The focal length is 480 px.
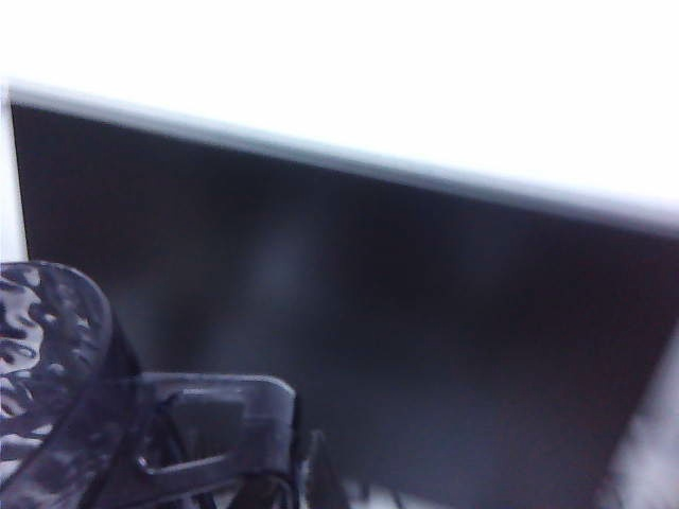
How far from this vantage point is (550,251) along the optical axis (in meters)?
0.32

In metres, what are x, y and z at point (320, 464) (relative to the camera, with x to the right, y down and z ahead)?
(-0.004, 0.038, 0.087)

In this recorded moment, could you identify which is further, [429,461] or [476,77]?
[429,461]

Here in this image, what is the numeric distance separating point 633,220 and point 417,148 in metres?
0.14

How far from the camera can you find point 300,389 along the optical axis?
16.80 inches

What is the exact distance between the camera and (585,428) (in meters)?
0.37

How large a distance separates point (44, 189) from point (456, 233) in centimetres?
35.0

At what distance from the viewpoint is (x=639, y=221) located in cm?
30.8

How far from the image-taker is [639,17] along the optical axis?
28.1 cm

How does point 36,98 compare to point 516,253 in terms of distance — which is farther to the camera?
point 36,98

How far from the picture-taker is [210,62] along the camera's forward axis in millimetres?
348

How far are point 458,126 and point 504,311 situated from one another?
5.29 inches

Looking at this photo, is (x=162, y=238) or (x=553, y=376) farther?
(x=162, y=238)

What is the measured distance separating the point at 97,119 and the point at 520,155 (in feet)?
1.05

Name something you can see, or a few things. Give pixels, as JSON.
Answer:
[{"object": "black cup", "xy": [48, 371]}]

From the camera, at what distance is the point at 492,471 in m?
0.41

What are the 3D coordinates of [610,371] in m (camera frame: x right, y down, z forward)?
(0.188, 0.084, 0.344)

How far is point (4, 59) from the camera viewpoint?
1.266 ft
